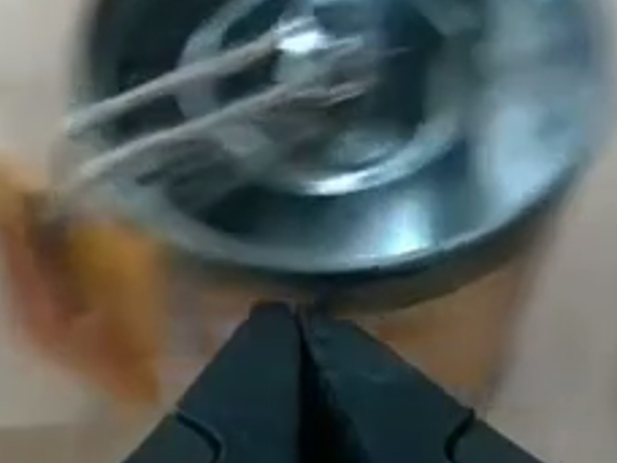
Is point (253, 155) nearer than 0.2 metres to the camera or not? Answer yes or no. yes
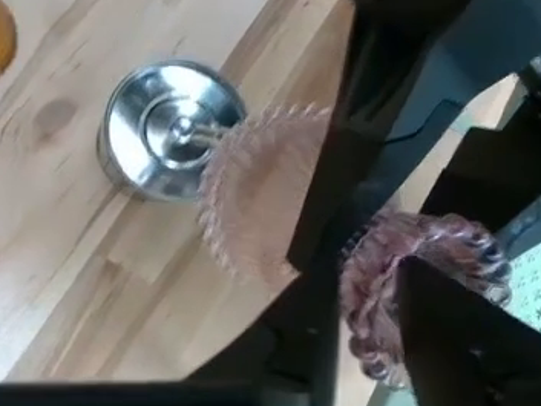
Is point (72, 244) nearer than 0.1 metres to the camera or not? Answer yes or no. no
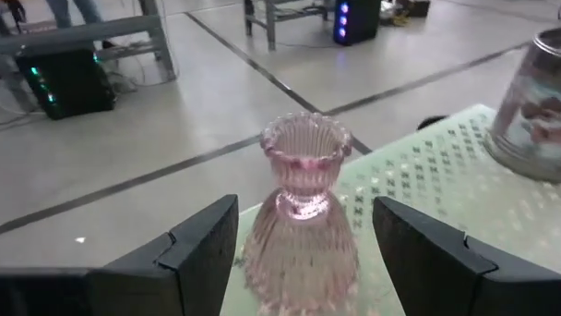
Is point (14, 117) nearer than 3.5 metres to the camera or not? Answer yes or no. yes
